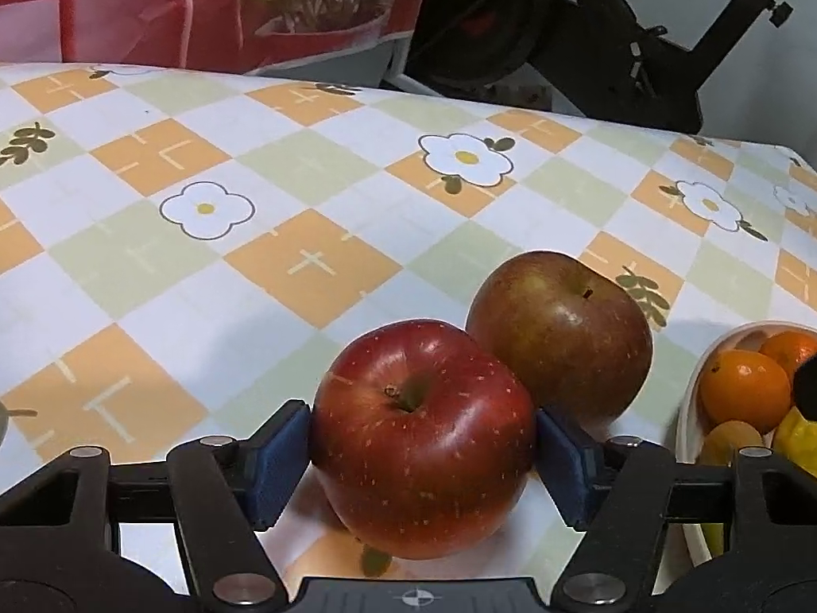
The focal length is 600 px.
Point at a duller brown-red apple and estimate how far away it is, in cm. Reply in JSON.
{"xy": [559, 341], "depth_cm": 17.7}
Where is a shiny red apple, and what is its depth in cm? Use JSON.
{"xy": [423, 444], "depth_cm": 12.6}
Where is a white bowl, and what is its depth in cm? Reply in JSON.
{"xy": [690, 413], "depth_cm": 20.4}
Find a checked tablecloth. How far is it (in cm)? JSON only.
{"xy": [114, 229], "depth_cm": 23.5}
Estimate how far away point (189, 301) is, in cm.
21.9
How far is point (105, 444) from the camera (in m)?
0.17
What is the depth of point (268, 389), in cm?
20.0
